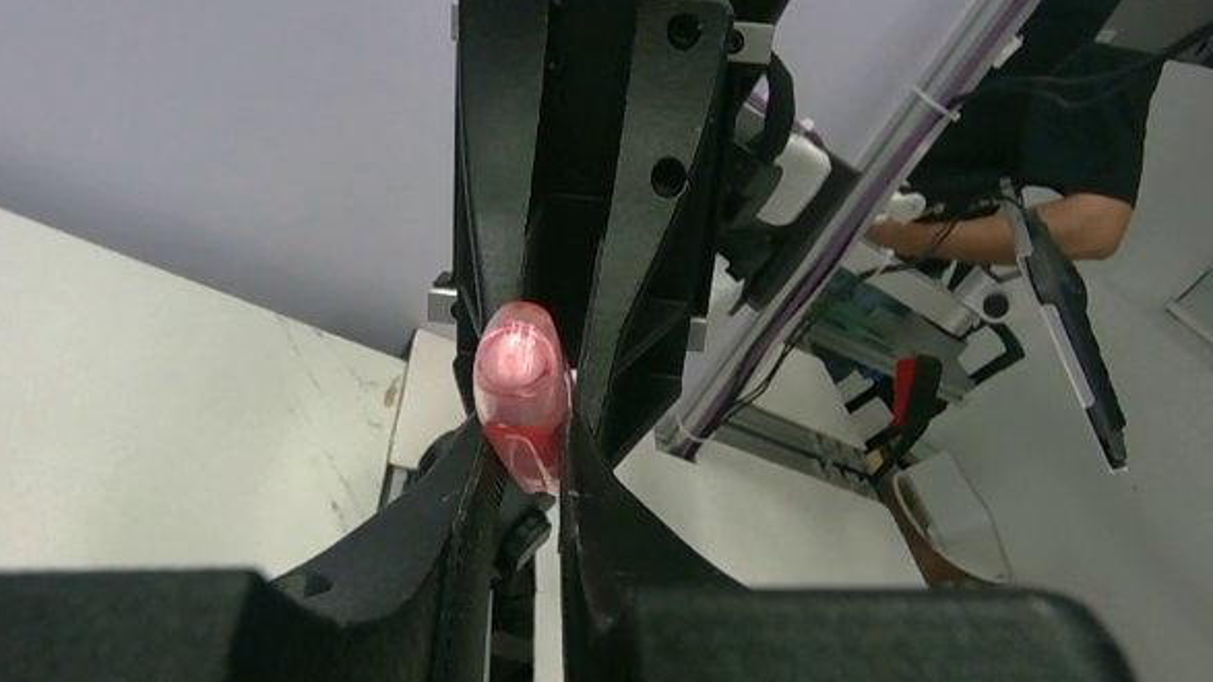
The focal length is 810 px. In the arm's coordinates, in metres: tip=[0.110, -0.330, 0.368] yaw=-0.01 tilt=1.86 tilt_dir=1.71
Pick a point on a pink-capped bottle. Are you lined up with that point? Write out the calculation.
Pink-capped bottle: at (521, 377)
Going straight down, the gripper lands: below the picture
Error right in the picture ~ -0.012 m
Error up in the picture ~ -0.017 m, after correcting for the viewing angle (in raw pixels, the point is above the landing spot)
Picture right, in the arm's axes = (cos(yaw), sin(yaw)) = (cos(-0.01), sin(-0.01)) = (1.000, -0.010)
Picture up, in the arm's axes = (-sin(yaw), cos(yaw)) = (0.010, 1.000)
Move = error right * picture right + error up * picture up = -0.012 * (1.000, -0.010) + (-0.017) * (0.010, 1.000) = (-0.012, -0.017) m
New position = tip + move = (0.110, -0.330) + (-0.012, -0.017) = (0.098, -0.347) m
Length of the move = sqrt((-0.012)**2 + (-0.017)**2) = 0.021 m
Lined up (within 0.02 m)? 0.021 >= 0.02, so no
